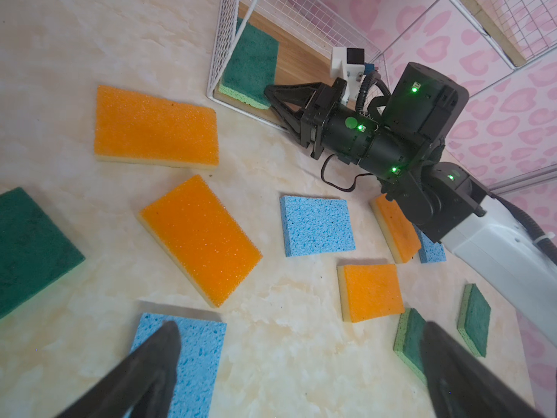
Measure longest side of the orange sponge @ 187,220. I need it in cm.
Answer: Probably 11.3 centimeters.
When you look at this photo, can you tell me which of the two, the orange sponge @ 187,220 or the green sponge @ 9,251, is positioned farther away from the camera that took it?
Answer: The orange sponge sits farther back.
